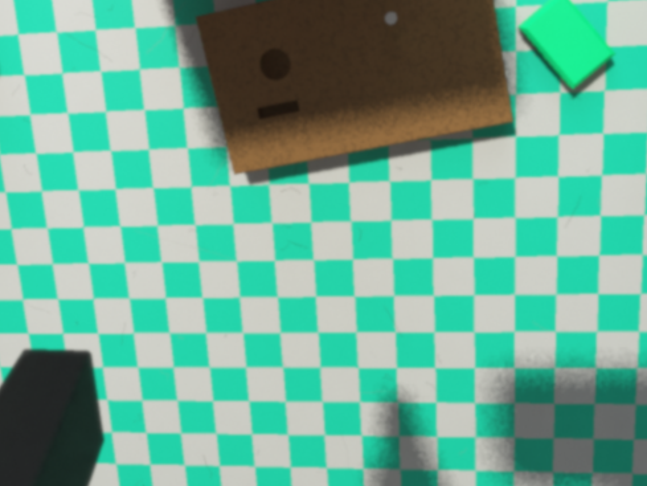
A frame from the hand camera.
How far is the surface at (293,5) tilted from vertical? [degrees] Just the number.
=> 90
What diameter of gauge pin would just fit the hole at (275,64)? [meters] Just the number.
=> 0.012
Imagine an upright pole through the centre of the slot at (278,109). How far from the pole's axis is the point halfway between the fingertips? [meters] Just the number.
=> 0.049
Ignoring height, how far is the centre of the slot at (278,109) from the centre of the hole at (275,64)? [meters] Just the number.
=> 0.018
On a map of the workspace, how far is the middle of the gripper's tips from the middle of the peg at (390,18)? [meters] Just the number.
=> 0.049
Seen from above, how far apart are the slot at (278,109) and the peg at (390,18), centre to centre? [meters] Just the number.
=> 0.056
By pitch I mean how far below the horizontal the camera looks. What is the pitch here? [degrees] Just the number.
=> 70
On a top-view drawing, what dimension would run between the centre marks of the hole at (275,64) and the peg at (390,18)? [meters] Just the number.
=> 0.048
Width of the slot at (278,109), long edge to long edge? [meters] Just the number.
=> 0.005
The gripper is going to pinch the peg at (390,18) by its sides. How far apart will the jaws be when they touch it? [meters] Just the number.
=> 0.004
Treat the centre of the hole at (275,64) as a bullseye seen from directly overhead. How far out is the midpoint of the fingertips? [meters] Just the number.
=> 0.057
